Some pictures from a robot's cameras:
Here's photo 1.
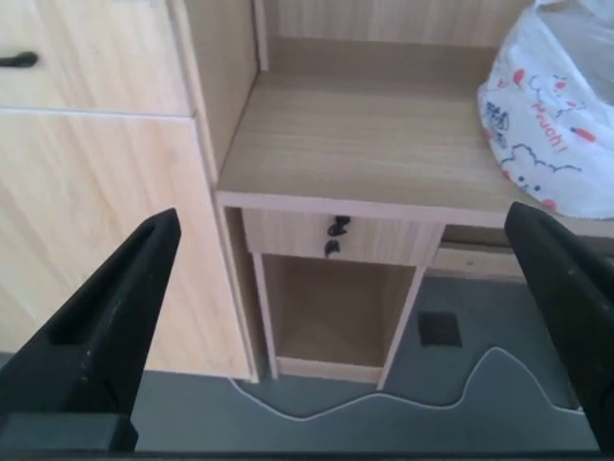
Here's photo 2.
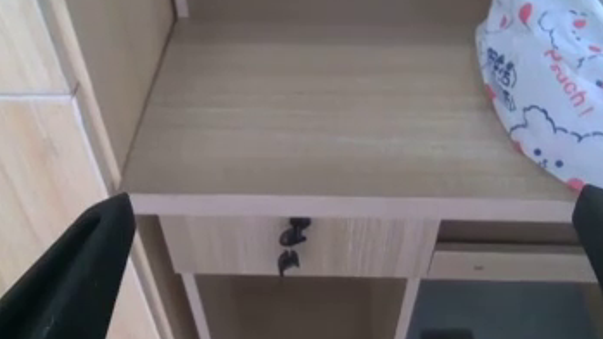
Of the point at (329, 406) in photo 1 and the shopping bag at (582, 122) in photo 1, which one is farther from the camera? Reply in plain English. the point at (329, 406) in photo 1
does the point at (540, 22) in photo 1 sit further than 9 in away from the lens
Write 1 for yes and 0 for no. 1
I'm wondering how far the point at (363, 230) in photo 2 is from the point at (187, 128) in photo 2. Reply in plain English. 7.7 in
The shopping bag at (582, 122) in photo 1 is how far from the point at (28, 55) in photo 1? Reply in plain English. Straight line: 22.5 in.
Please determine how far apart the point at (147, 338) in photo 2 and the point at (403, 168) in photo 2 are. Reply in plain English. roughly 14.1 in
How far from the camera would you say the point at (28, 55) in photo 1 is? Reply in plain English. Roughly 15.7 in from the viewpoint.
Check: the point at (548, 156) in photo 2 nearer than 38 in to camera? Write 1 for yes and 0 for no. 1
